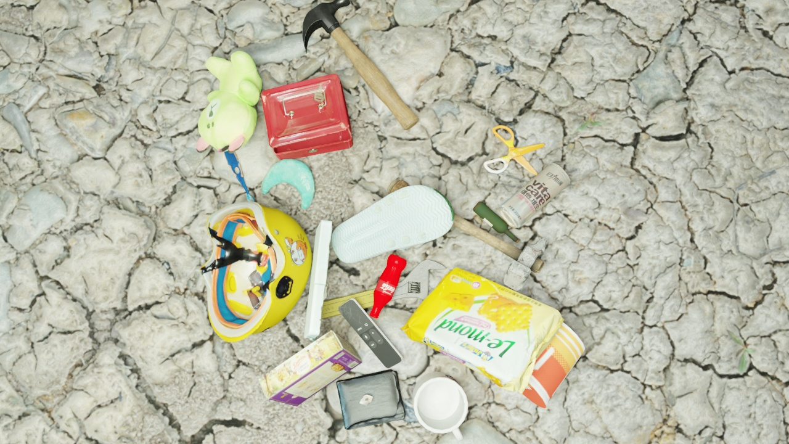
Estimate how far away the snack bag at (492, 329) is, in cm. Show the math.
Endpoints: (428, 294), (540, 354)
Physical span ~ 21.6 cm
Span in pixels = sqrt((540 - 428)**2 + (354 - 294)**2) = 127 px
Focal length ~ 570 px
Distance = focal length * physical span / span in pixels = 570 * 21.6 / 127 = 96.9 cm
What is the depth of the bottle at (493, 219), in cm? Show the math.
Endpoints: (476, 204), (516, 241)
Physical span ~ 10.5 cm
Span in pixels = sqrt((516 - 476)**2 + (241 - 204)**2) = 54 px
Distance = focal length * physical span / span in pixels = 570 * 10.5 / 54 = 110.8 cm
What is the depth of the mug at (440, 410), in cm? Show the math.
Endpoints: (440, 372), (440, 433)
Physical span ~ 10.7 cm
Span in pixels = 433 - 372 = 61 px
Distance = focal length * physical span / span in pixels = 570 * 10.7 / 61 = 100.0 cm
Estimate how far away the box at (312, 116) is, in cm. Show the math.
Endpoints: (266, 126), (347, 109)
Physical span ~ 15.7 cm
Span in pixels = sqrt((347 - 266)**2 + (126 - 109)**2) = 83 px
Distance = focal length * physical span / span in pixels = 570 * 15.7 / 83 = 107.8 cm
